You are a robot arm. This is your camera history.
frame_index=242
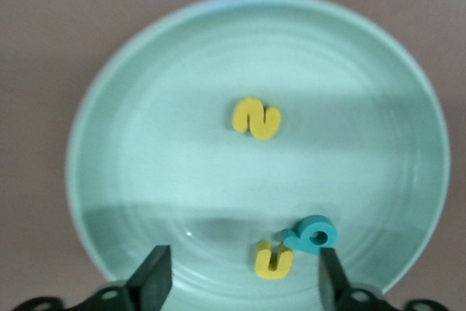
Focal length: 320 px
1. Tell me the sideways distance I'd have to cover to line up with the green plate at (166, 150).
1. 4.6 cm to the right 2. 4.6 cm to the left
2
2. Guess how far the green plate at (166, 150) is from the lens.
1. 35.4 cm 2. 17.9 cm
2
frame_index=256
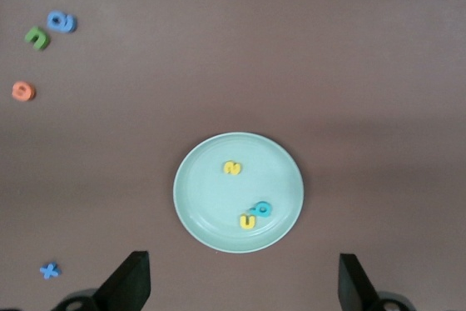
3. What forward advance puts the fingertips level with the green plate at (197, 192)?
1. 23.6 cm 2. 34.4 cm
2
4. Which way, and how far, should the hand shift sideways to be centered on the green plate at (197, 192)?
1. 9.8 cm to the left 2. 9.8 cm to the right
1
